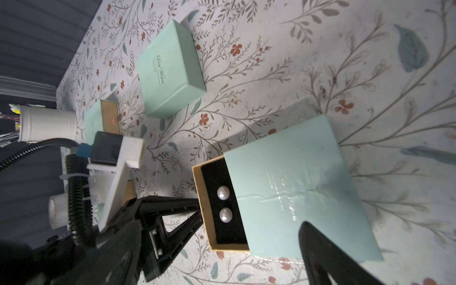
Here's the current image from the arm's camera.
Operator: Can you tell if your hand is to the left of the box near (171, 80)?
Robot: no
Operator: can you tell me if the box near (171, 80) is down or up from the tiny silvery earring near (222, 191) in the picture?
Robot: up
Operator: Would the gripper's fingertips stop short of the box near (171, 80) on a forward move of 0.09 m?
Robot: yes
